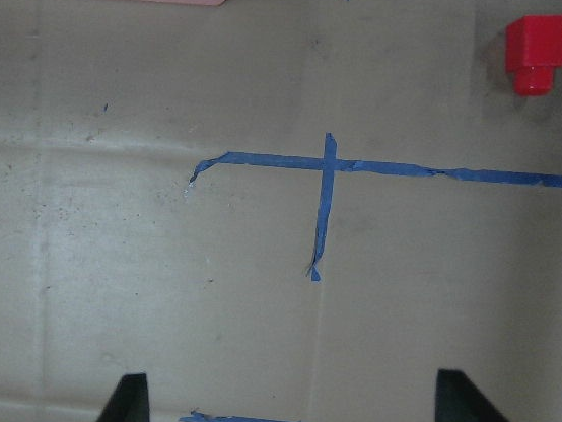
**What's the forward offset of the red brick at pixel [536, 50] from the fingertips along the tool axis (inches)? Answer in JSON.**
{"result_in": 8.3}

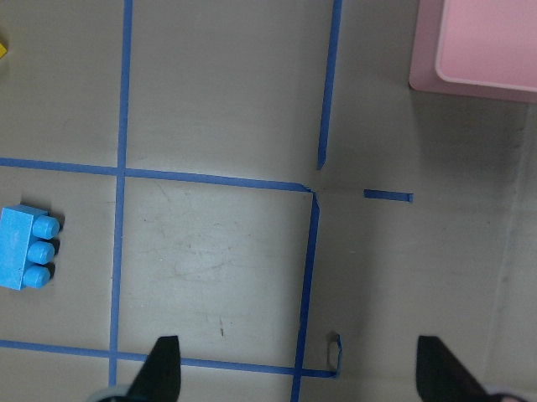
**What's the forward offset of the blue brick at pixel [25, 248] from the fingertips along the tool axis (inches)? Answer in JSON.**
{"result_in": 10.4}

